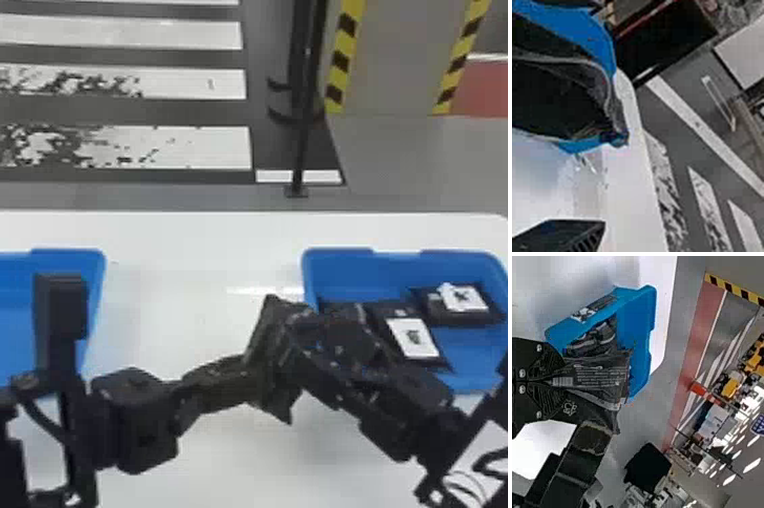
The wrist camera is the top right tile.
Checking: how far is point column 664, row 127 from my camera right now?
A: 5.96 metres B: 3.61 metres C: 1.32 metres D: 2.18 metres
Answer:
B: 3.61 metres
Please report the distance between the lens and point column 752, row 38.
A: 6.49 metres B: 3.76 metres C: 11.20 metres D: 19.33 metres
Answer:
A: 6.49 metres
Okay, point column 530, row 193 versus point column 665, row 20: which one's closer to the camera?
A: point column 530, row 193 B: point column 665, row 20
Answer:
A: point column 530, row 193
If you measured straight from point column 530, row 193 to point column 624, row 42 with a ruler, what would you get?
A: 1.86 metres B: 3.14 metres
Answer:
A: 1.86 metres
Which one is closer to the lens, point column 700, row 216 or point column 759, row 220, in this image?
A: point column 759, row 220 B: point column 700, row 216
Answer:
B: point column 700, row 216
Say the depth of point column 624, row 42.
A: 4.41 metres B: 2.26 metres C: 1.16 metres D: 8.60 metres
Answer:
B: 2.26 metres
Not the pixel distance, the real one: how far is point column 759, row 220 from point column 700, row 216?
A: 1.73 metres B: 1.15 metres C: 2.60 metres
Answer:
A: 1.73 metres
